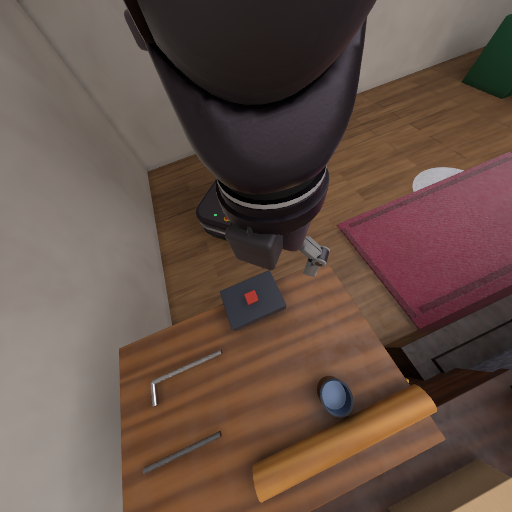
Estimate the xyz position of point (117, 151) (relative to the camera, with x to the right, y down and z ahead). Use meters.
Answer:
(-1.180, -0.891, 1.544)

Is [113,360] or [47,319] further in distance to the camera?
[113,360]

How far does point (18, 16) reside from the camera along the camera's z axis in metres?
1.017

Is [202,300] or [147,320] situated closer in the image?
[147,320]

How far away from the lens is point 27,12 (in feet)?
3.593

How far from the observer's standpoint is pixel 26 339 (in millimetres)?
501

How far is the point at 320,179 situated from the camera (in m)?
0.097

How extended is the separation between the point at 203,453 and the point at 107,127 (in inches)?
87.79

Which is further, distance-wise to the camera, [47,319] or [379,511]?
[47,319]

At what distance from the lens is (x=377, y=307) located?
3.769 ft

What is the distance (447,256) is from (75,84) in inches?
113.90

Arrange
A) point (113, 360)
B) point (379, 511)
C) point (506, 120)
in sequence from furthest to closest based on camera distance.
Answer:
point (506, 120) > point (113, 360) > point (379, 511)

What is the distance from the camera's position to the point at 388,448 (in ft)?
1.084

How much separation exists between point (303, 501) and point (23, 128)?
1497 millimetres

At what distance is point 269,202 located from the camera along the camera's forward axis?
95mm

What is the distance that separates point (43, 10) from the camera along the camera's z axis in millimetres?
1108

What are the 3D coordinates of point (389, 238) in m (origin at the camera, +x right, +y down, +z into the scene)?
(0.980, -0.129, 1.330)

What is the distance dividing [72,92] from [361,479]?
2279 mm

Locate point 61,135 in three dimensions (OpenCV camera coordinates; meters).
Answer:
(-1.034, -0.641, 0.963)

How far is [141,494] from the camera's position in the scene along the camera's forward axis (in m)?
0.344

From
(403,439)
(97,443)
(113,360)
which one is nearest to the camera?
(403,439)

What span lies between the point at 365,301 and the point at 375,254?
35.6cm

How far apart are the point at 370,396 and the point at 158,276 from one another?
4.536ft
